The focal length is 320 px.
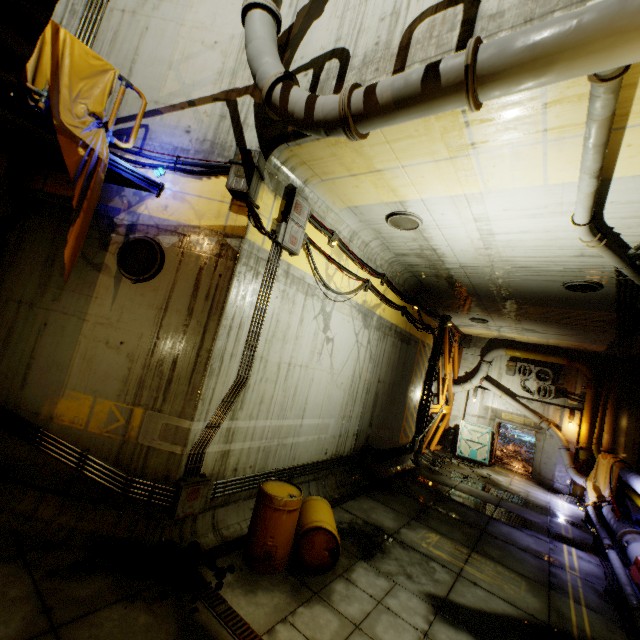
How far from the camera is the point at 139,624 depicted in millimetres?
3836

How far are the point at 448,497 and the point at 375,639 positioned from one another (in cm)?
766

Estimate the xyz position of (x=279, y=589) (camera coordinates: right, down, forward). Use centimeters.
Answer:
(-62, 415, 493)

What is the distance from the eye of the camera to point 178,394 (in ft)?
17.8

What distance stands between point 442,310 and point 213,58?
12.6 meters

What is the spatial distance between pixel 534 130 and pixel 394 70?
2067 mm

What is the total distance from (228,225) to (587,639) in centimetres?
952

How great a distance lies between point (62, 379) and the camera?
18.0 ft

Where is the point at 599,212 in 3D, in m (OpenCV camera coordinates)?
(4.85, -1.86, 5.55)

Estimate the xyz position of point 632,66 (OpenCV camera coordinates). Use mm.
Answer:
(3147, -2553, 3223)

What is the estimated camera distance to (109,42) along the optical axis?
6.26 metres

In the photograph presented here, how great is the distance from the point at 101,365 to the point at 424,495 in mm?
10170

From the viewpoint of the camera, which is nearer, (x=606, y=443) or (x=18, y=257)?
(x=18, y=257)

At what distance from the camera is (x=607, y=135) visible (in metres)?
3.79

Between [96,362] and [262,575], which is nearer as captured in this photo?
[262,575]

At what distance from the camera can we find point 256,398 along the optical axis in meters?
6.46

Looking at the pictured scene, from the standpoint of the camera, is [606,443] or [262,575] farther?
[606,443]

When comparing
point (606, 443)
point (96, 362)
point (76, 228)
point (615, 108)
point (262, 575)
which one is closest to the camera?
point (615, 108)

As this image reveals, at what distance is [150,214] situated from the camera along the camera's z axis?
5.82 metres

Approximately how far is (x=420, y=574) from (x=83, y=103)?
10071mm

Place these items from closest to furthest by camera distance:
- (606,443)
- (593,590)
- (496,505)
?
1. (593,590)
2. (496,505)
3. (606,443)

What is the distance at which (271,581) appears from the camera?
5059mm

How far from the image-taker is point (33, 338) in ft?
18.3
